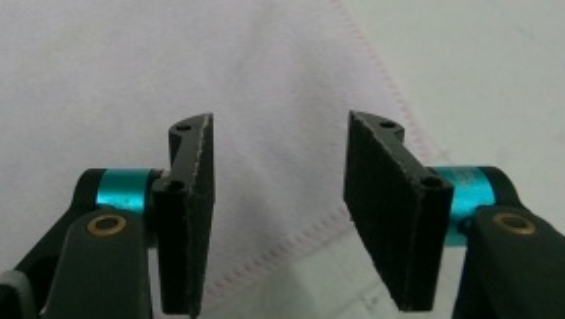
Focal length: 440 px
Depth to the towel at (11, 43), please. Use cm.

Estimated at 14.0 cm.

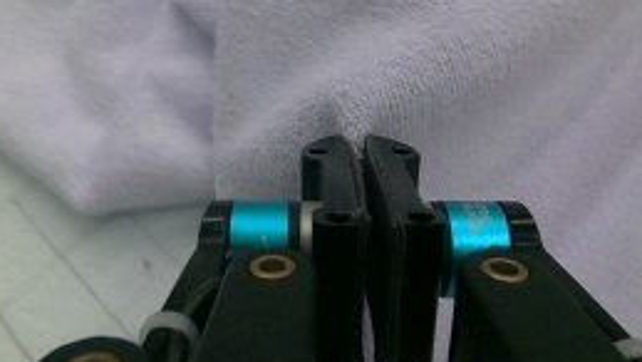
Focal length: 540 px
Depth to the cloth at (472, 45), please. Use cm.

Estimated at 11.2 cm.

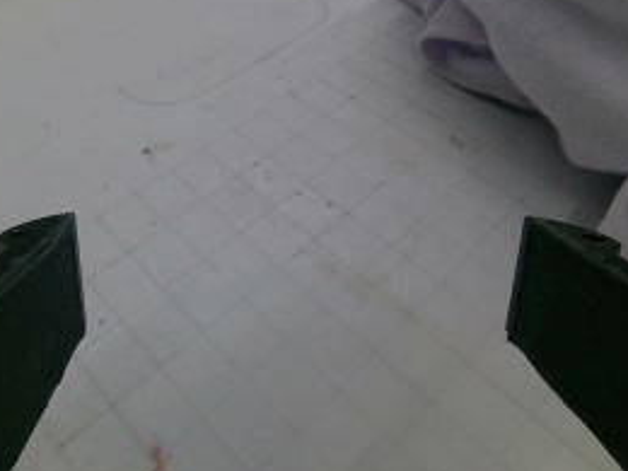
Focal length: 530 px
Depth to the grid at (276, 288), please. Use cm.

Estimated at 20.0 cm.

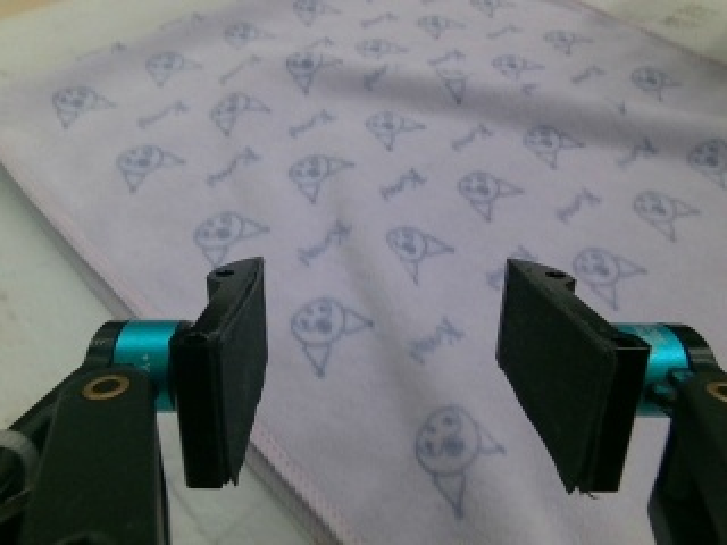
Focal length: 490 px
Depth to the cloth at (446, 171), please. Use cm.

Estimated at 24.3 cm.

